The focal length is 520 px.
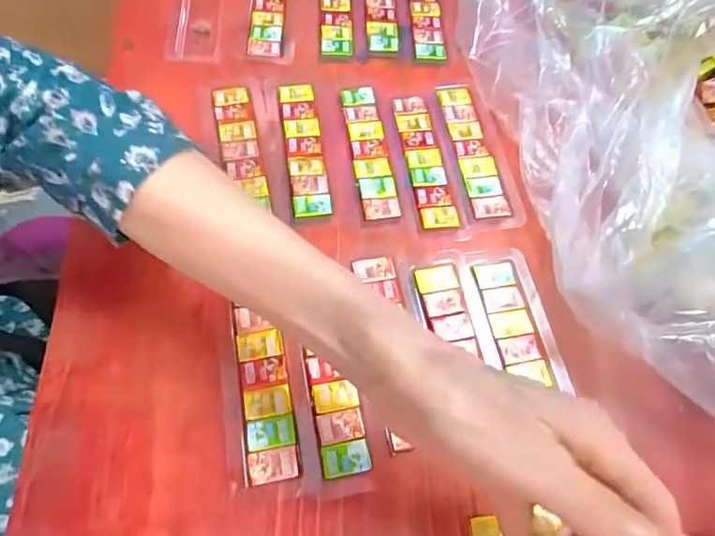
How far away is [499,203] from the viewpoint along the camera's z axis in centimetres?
36.8

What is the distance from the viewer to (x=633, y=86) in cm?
36.0

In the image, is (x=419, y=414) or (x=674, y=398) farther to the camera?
(x=674, y=398)

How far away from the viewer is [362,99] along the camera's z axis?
15.83 inches

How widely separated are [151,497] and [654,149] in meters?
0.36

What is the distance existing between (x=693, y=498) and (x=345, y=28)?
16.35 inches

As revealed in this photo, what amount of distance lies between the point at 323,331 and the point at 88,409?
0.17 m

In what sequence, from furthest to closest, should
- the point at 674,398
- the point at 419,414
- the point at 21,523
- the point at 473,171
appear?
the point at 473,171 → the point at 674,398 → the point at 21,523 → the point at 419,414

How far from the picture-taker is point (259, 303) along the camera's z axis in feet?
0.74

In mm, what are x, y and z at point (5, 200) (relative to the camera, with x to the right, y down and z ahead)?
(-282, -54, 419)

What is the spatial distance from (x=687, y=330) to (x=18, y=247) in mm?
537

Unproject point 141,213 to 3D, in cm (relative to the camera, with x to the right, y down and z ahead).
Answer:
(-9.9, -2.5, 24.0)

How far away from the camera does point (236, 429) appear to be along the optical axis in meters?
0.29

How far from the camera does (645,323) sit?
282mm

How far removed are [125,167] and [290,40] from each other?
25.3 cm

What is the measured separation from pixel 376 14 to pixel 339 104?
11.1 cm

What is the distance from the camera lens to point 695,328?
0.28 metres

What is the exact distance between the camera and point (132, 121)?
9.17 inches

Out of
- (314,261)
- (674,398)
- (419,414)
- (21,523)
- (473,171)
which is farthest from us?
(473,171)

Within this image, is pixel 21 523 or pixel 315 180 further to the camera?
pixel 315 180

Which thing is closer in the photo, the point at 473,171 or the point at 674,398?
the point at 674,398

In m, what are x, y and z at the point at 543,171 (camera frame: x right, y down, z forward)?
(0.130, -0.067, 0.363)

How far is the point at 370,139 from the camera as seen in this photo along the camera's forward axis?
0.39 m
